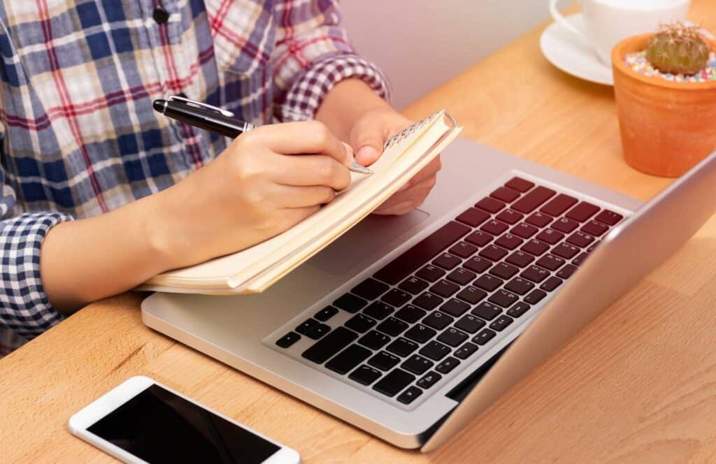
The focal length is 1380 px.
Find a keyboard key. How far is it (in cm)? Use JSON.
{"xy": [421, 253], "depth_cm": 90.8}
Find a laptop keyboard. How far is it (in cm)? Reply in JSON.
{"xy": [452, 291], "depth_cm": 86.7}
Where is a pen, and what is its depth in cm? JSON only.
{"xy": [212, 119], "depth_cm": 88.7}
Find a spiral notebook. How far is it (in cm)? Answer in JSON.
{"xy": [317, 225], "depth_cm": 81.6}
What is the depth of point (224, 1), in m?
1.110
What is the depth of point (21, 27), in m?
0.988
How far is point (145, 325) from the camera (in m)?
0.879
